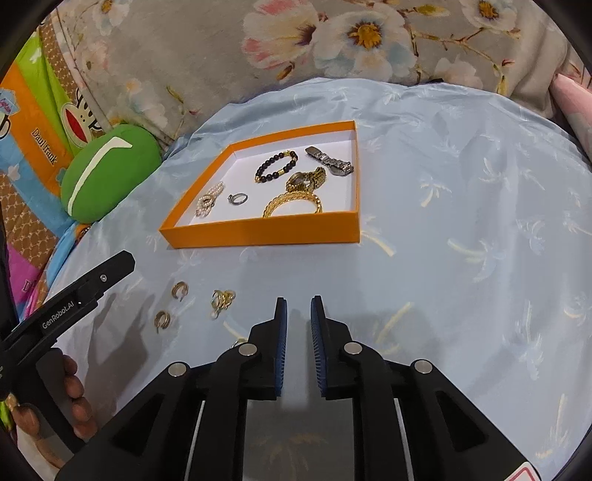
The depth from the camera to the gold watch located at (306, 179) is 0.234 metres.
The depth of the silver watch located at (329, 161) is 0.259 metres.
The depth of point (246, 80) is 0.416 metres.
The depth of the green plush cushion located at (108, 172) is 0.432 metres.
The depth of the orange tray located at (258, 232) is 0.189 metres.
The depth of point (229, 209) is 0.260 metres.
